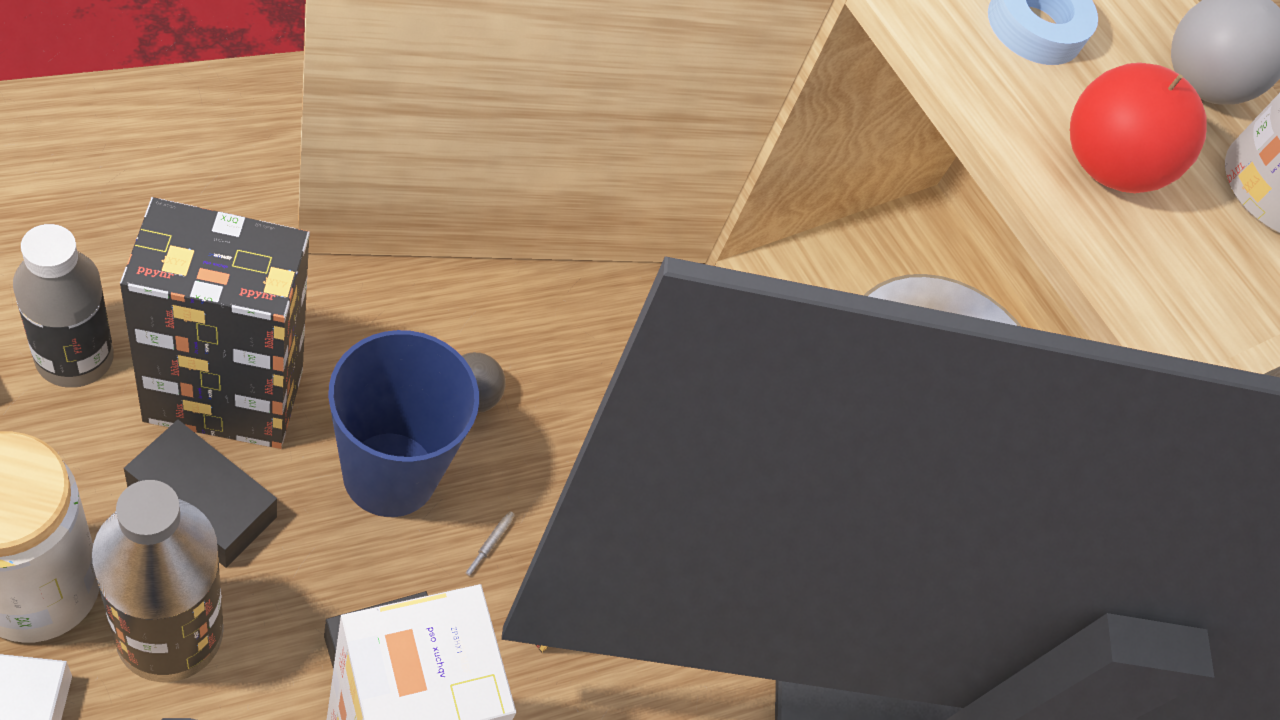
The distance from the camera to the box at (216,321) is 0.79 m.
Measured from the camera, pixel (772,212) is 1.04 m away.
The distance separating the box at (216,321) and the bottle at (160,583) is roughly 0.16 m.
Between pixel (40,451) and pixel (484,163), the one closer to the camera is pixel (40,451).
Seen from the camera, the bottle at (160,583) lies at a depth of 0.72 m.
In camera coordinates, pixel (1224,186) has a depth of 0.81 m.
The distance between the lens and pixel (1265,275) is 0.78 m.
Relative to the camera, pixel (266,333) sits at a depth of 0.80 m.
